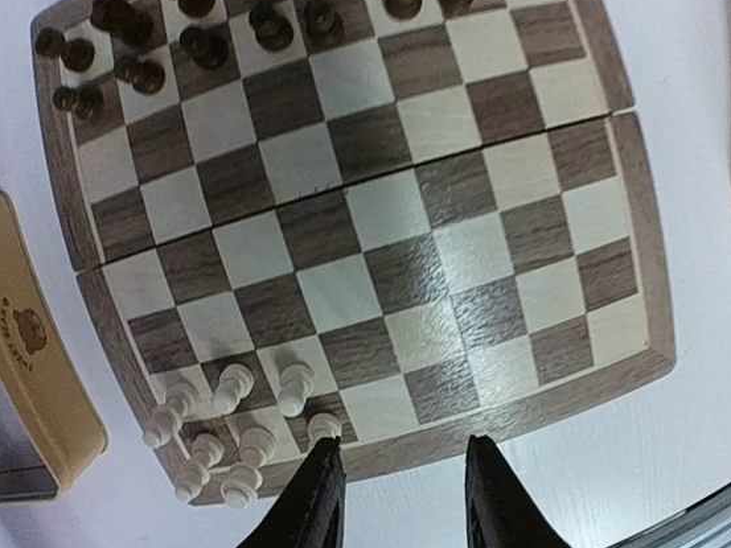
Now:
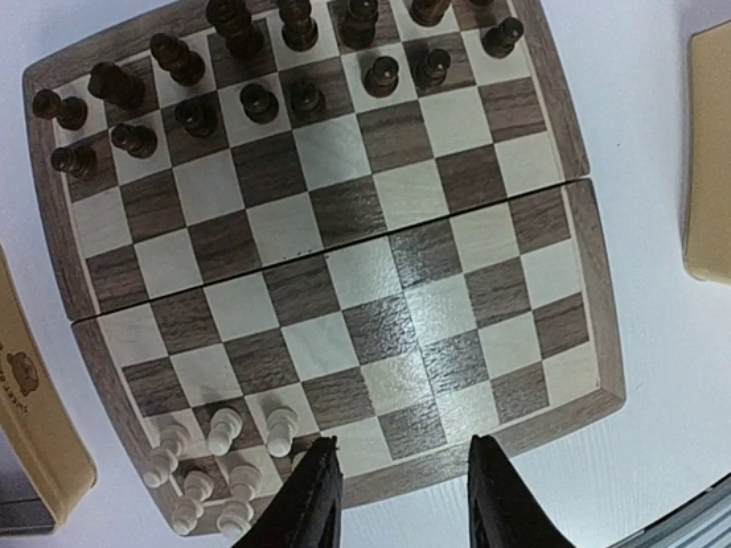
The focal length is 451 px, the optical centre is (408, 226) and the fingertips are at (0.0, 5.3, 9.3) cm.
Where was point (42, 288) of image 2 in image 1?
[50, 240]
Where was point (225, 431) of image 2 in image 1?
[233, 387]
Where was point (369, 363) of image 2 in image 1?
[394, 313]
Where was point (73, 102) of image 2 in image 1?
[80, 43]
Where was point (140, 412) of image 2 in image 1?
[147, 369]
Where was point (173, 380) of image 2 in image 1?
[181, 333]
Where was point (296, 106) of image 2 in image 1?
[311, 28]
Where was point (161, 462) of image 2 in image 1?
[163, 421]
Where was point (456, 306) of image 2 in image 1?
[491, 249]
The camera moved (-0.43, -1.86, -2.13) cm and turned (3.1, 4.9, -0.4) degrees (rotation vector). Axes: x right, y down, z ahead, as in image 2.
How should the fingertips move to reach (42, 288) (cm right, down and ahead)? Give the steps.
In image 1: (50, 240)
Lens distortion: too large to triangulate
Depth ≈ 20.6 cm
Right of the camera ≈ -21.8 cm
Down from the camera ≈ 3.7 cm
Offset = (right, down, depth) - fingertips = (-21.8, 3.7, 20.6) - (0.0, 5.3, 9.3) = (-21.8, -1.6, 11.3) cm
Between the fingers? no
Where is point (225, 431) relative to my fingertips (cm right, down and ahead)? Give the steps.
In image 1: (233, 387)
Lens distortion: too large to triangulate
Depth ≈ 18.6 cm
Right of the camera ≈ -8.6 cm
Down from the camera ≈ 9.7 cm
Offset = (right, down, depth) - fingertips = (-8.6, 9.7, 18.6) - (0.0, 5.3, 9.3) = (-8.6, 4.4, 9.3) cm
Between the fingers? no
